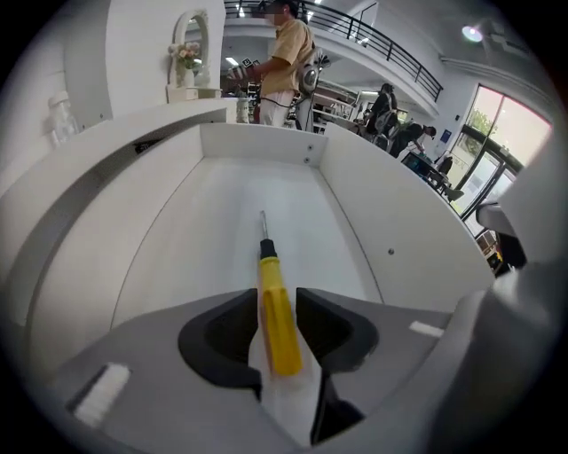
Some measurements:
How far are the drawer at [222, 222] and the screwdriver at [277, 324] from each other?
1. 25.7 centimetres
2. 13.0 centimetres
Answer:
2
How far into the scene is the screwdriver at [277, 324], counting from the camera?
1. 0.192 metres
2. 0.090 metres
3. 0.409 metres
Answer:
2
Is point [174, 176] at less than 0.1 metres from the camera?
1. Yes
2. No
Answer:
2
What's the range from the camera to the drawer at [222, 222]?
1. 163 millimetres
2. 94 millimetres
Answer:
1
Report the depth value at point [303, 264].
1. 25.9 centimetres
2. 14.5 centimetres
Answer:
2
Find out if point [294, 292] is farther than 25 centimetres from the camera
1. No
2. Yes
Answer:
1
